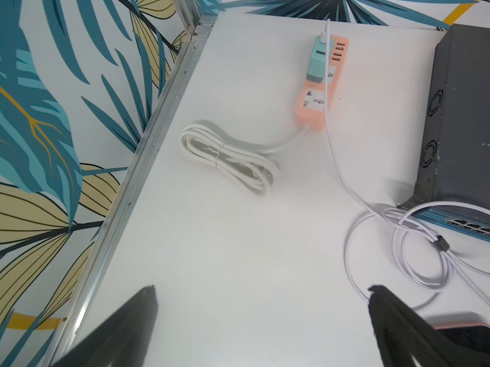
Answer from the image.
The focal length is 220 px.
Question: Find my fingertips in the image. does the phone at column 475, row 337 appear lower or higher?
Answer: The phone at column 475, row 337 is lower in the image.

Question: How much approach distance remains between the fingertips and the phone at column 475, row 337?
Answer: About 2.9in, forward only.

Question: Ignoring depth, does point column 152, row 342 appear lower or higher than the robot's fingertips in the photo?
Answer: In the photo, point column 152, row 342 appears lower than the robot's fingertips.

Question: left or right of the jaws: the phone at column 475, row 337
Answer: For the phone at column 475, row 337, it's right.

